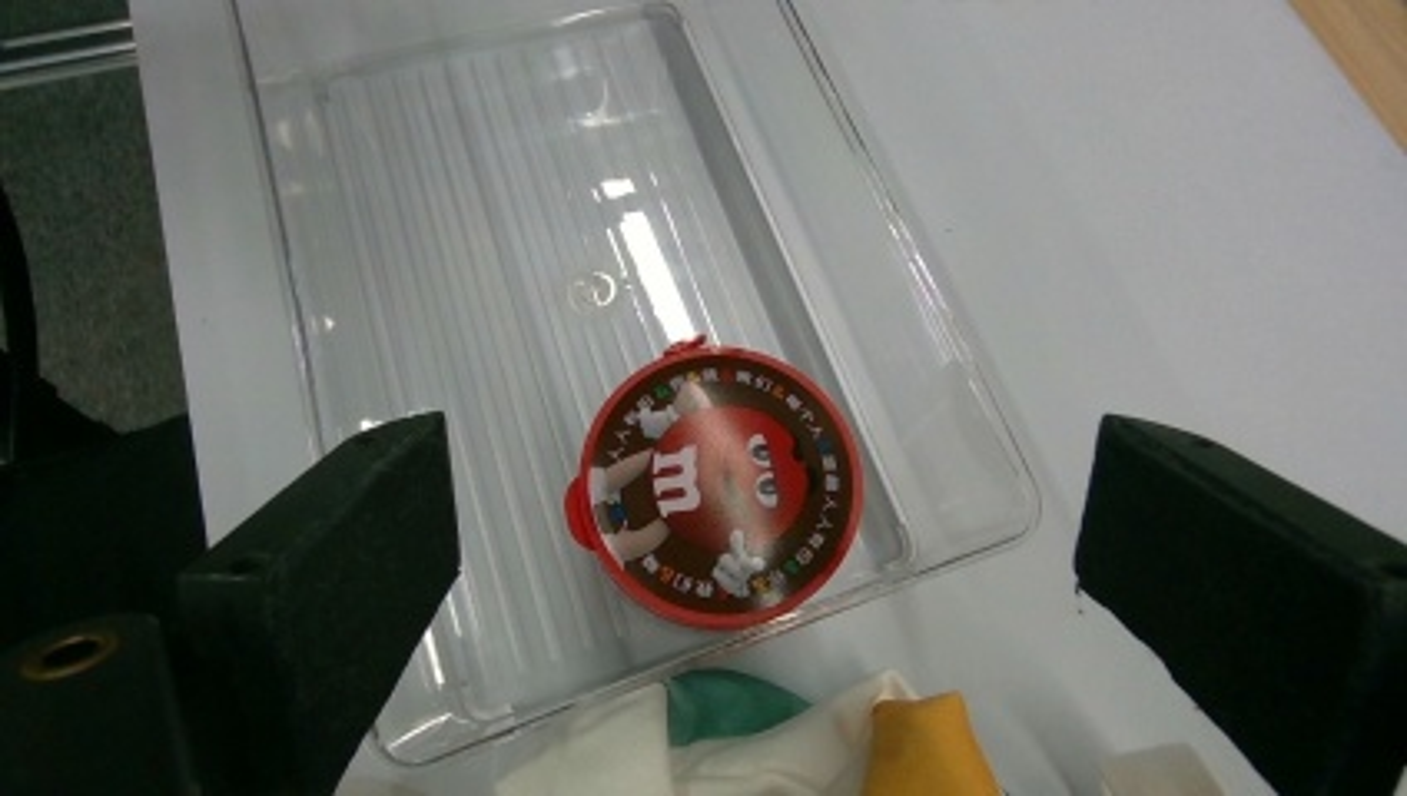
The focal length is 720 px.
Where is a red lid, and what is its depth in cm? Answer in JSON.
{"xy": [715, 492], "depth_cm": 15.8}
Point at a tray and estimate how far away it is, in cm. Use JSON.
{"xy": [579, 190], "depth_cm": 27.4}
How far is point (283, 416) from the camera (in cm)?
23.6
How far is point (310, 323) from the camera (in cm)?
24.7
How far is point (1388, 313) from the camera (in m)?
0.287
